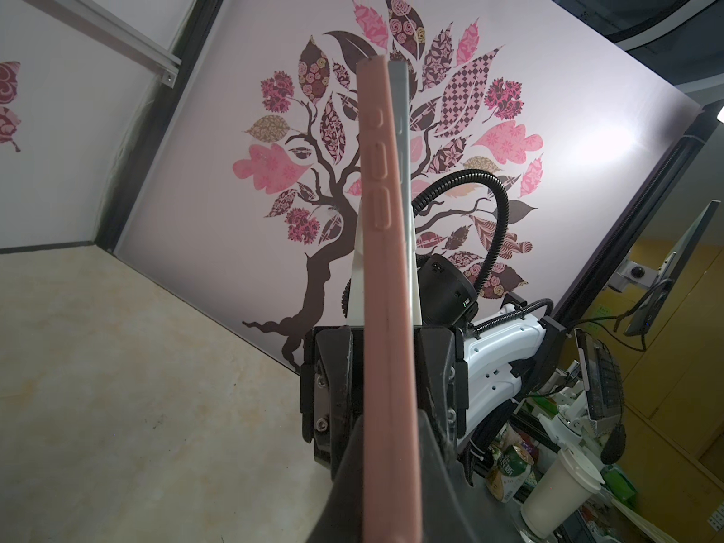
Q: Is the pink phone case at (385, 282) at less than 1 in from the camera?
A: no
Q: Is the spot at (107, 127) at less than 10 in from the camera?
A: no
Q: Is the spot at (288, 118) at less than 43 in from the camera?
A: yes
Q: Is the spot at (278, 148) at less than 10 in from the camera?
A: no
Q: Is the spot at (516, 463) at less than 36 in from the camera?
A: yes
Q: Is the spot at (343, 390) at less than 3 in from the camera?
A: no
